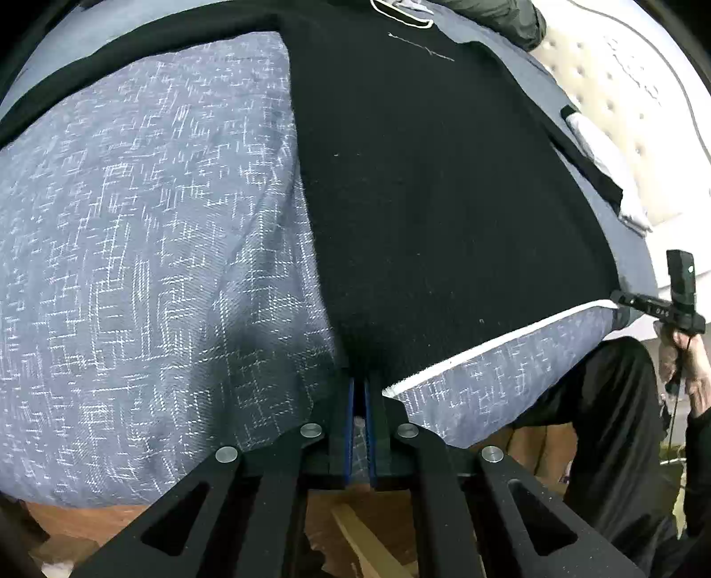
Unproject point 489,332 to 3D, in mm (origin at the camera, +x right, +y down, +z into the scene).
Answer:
(89, 28, 164)

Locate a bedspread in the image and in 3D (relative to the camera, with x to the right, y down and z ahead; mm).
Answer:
[146,249], at (-109, -22, 111)

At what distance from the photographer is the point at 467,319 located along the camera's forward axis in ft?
0.518

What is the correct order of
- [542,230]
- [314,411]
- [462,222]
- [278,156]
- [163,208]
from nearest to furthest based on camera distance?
[314,411] → [163,208] → [278,156] → [462,222] → [542,230]

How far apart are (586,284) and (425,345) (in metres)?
0.252

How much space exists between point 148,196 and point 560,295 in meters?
0.331

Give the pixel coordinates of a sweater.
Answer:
(436, 186)

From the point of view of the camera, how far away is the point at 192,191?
5.11 inches

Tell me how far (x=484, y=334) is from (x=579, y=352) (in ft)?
0.571

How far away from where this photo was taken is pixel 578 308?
222mm

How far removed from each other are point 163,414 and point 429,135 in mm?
263

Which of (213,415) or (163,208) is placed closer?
(213,415)

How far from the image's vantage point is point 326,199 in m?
0.156

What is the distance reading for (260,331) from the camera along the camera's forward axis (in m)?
0.120

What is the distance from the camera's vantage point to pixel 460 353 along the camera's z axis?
15.2 centimetres

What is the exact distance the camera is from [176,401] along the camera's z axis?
96 mm

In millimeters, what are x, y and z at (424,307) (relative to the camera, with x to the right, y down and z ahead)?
(39, 10, 150)

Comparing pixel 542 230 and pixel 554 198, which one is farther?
pixel 554 198

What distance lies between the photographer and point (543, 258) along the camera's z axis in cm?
20.5
